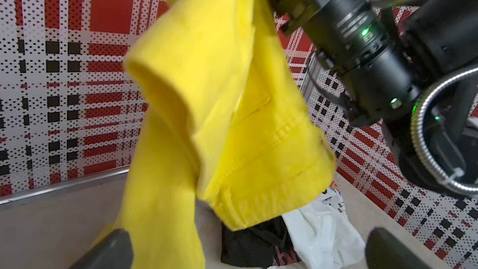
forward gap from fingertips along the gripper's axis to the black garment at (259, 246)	223 millimeters
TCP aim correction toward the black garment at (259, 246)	Right: 24 millimeters; down: 322 millimeters
